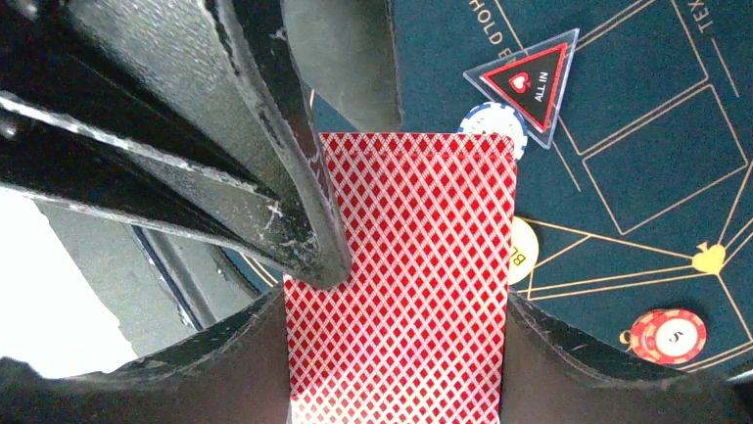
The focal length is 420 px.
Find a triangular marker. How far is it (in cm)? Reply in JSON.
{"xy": [521, 78], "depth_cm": 25.8}
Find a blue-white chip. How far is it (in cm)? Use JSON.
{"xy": [493, 117], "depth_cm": 24.3}
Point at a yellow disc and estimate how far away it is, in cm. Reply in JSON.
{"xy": [524, 240], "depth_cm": 28.6}
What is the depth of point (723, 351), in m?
0.30
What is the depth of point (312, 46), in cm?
13.5
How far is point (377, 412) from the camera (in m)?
0.12
